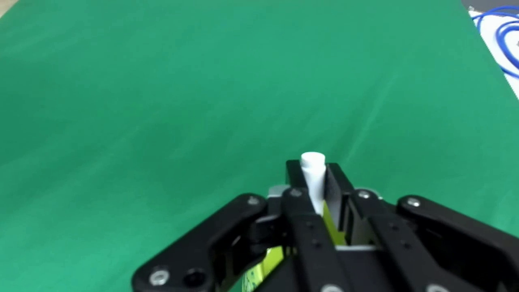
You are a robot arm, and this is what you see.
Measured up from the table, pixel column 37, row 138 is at 0.0 cm.
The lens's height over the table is 25.4 cm.
